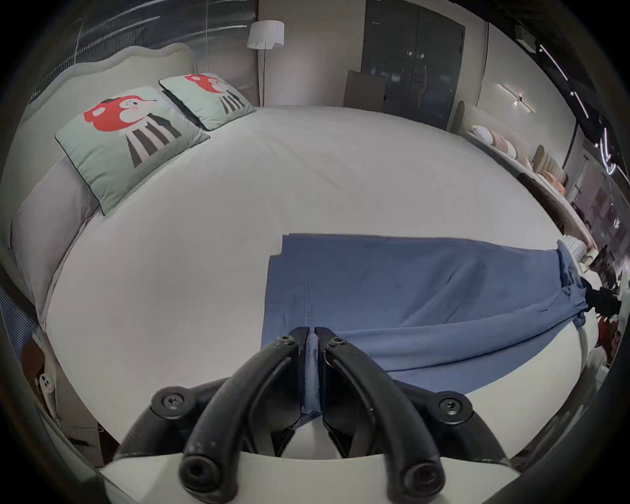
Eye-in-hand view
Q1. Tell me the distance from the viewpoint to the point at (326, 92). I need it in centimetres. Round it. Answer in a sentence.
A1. The point at (326, 92) has a depth from the camera of 186 centimetres.

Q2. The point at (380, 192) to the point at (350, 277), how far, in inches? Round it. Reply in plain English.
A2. Straight-line distance, the point at (380, 192) to the point at (350, 277): 6 inches.

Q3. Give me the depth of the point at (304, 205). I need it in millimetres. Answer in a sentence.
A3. In this image, the depth of the point at (304, 205) is roughly 231 millimetres.

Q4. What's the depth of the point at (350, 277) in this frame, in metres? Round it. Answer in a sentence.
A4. The point at (350, 277) appears at a camera distance of 0.16 metres.

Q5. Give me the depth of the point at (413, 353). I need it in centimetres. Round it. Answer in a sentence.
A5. The point at (413, 353) sits 12 centimetres from the camera.

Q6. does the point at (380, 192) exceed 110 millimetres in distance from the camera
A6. Yes.

